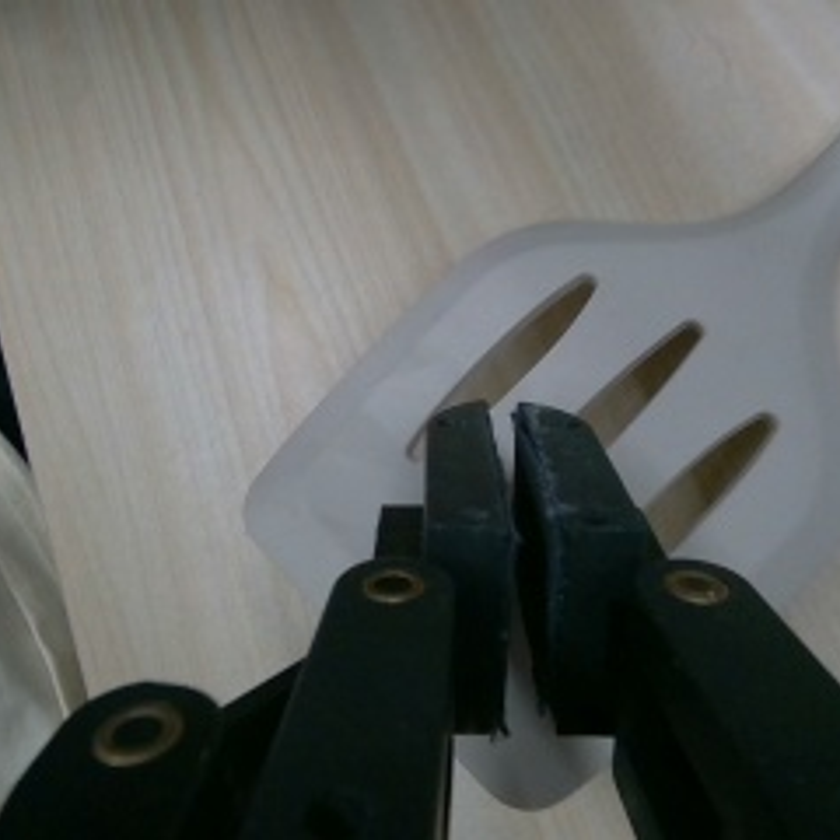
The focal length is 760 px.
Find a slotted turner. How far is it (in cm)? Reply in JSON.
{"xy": [652, 295], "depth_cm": 12.4}
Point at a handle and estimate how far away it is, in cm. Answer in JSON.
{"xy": [838, 190], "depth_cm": 15.2}
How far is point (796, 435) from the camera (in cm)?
12.9
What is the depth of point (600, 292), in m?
0.121
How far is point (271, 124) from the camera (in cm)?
18.2
